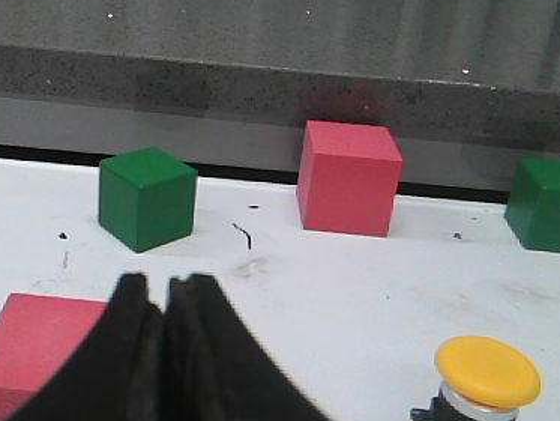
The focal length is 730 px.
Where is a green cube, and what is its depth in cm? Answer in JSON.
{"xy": [149, 188], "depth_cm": 47.2}
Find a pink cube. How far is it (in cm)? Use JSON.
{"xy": [349, 176], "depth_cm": 50.9}
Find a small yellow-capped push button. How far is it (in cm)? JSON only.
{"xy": [490, 372], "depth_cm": 28.8}
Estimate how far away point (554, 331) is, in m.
0.441
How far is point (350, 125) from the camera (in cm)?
55.4
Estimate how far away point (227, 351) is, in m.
0.090
